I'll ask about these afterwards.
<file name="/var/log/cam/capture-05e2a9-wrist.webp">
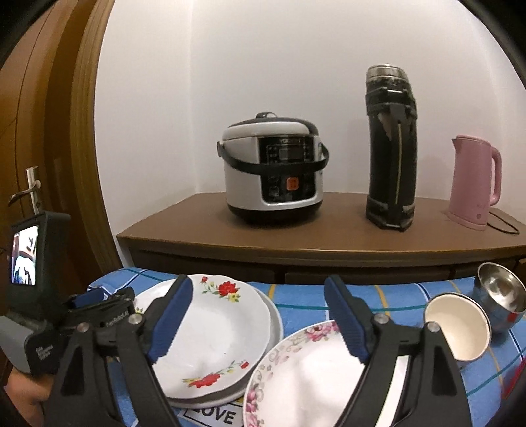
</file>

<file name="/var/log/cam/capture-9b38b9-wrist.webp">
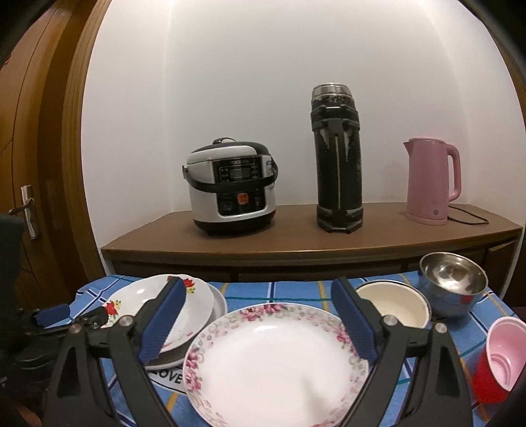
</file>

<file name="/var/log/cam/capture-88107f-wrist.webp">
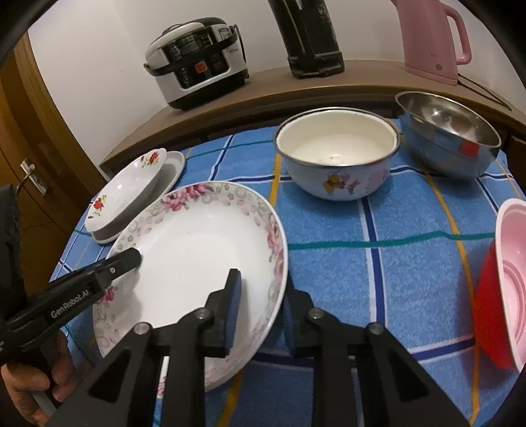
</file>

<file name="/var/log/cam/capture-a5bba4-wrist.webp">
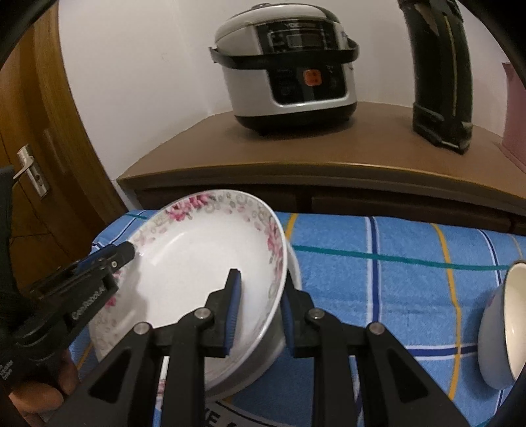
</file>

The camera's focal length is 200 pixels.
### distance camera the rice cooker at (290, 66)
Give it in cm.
18.2

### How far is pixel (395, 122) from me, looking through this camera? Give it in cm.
26.2

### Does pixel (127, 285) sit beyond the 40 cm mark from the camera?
No

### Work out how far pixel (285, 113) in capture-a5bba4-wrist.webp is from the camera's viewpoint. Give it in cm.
22.5

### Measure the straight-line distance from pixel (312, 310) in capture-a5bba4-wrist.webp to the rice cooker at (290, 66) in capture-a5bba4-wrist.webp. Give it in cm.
24.8

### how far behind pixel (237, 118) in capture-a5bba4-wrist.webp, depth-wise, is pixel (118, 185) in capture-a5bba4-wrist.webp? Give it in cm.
6.2

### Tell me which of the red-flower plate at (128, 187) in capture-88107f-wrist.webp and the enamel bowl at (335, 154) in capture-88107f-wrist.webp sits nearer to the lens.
enamel bowl

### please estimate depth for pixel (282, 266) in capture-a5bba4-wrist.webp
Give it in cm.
9.9

